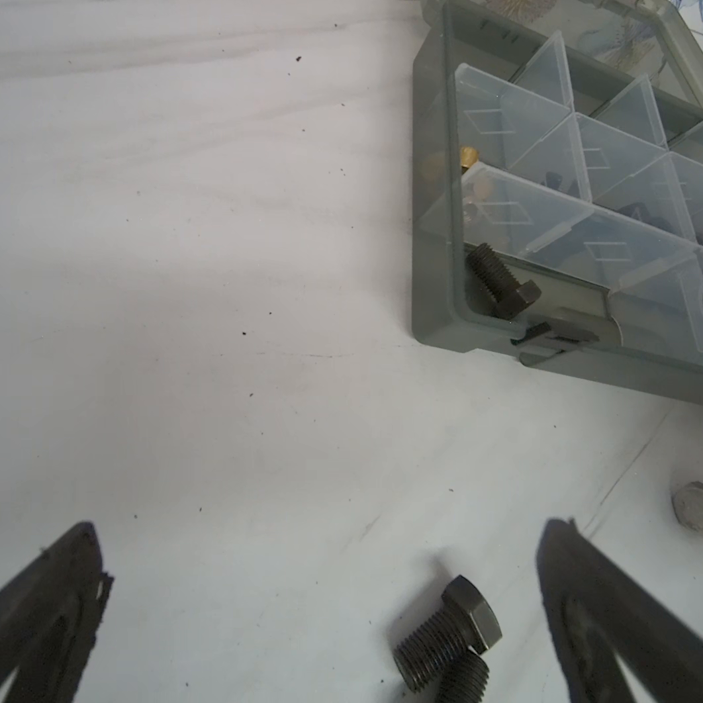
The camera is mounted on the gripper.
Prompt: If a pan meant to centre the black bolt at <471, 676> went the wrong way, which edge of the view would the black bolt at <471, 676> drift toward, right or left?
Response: Right.

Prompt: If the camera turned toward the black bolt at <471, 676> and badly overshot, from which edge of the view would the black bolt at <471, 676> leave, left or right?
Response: Left.

